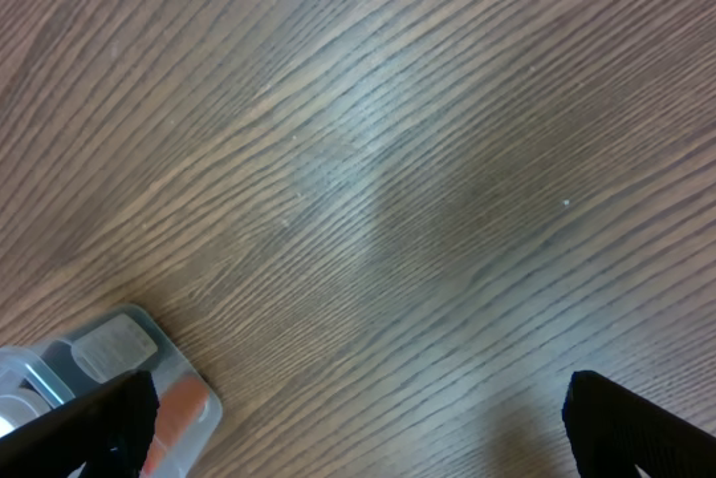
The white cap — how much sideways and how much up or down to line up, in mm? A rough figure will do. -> left 167, down 93
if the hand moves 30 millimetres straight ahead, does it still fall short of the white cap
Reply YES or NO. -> YES
